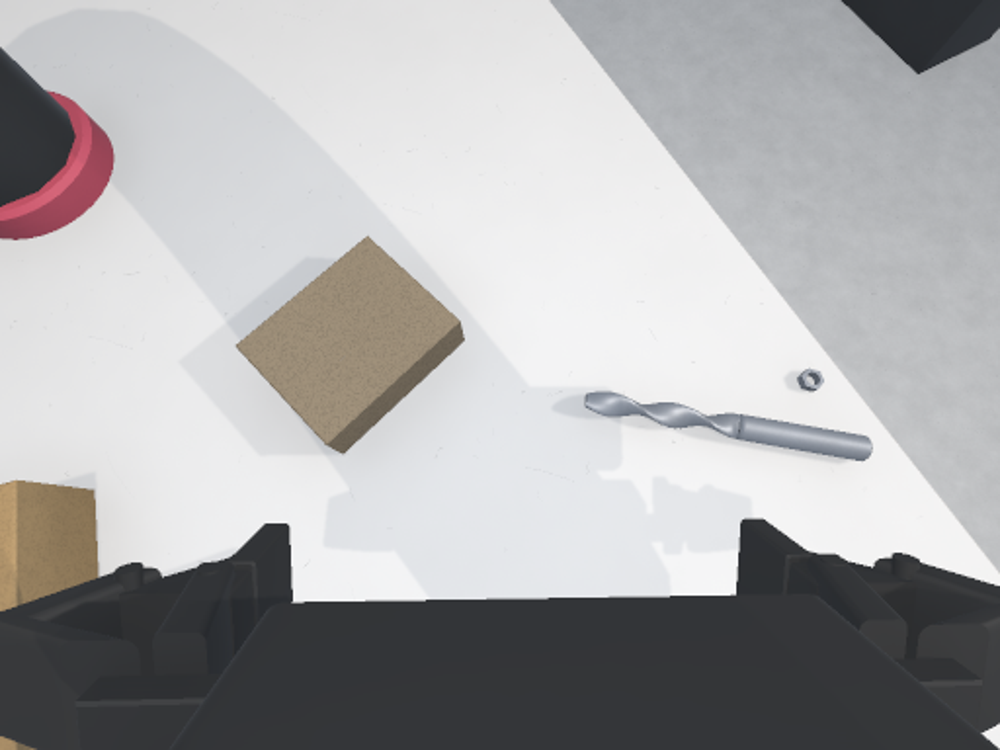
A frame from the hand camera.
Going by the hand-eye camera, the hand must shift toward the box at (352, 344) up.
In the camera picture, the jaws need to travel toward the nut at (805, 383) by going up.
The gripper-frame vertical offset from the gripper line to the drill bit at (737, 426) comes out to 0.007 m up.
